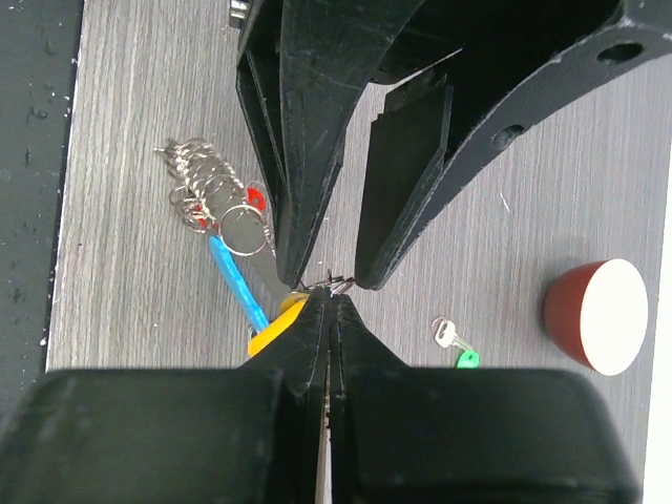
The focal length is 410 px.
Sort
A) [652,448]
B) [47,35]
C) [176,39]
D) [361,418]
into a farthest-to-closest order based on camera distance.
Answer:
[652,448] > [176,39] > [47,35] > [361,418]

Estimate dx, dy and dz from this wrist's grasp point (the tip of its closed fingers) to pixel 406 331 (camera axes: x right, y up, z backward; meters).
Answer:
(0.064, -0.052, -0.212)

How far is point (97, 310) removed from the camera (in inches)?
9.83

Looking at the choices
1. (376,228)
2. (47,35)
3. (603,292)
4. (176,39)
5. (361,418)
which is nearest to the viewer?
(361,418)

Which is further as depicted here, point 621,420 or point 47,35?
point 621,420

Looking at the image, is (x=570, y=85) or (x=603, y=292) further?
(x=603, y=292)

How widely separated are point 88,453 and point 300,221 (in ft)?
0.32

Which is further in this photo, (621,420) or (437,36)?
(621,420)

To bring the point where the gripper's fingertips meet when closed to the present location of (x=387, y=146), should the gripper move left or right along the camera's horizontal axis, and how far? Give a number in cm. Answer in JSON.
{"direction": "right", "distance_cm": 2.1}

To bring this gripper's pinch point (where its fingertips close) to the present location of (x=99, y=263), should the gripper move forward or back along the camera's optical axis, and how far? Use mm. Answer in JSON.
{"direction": "forward", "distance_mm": 100}

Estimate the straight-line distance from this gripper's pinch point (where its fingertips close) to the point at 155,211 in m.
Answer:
0.17

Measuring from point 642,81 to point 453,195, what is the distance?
1.890 ft

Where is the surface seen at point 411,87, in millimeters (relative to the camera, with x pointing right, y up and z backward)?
(25, 55, -138)

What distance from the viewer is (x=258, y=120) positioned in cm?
14.5

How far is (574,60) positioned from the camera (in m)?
0.08

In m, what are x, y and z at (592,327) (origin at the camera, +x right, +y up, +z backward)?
(0.246, -0.073, -0.393)

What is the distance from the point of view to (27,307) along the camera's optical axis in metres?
0.23

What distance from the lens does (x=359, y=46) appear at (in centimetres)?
8.1

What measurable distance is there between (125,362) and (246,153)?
159mm

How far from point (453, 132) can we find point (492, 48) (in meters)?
0.02

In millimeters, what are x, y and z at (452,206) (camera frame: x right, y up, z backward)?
(106, 42, -383)

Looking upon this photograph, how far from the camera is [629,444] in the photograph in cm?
54.3

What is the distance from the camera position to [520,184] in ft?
1.40

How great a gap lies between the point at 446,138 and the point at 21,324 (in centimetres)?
25.3

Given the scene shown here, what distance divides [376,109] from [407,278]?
0.15 metres

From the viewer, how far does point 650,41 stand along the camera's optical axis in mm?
79

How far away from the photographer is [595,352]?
15.55 inches
